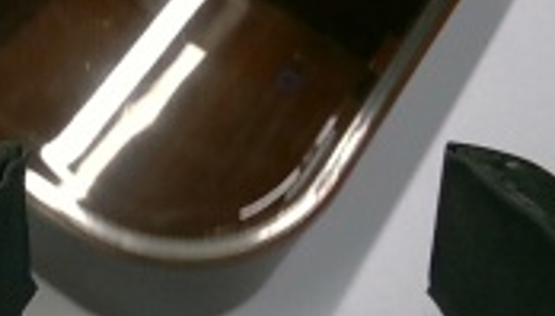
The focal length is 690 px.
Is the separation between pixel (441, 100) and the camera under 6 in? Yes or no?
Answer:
no
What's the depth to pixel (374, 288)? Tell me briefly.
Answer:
About 8.4 in.
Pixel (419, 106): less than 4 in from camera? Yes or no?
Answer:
no
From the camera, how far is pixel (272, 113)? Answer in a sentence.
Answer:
It's roughly 9.0 in from the lens.
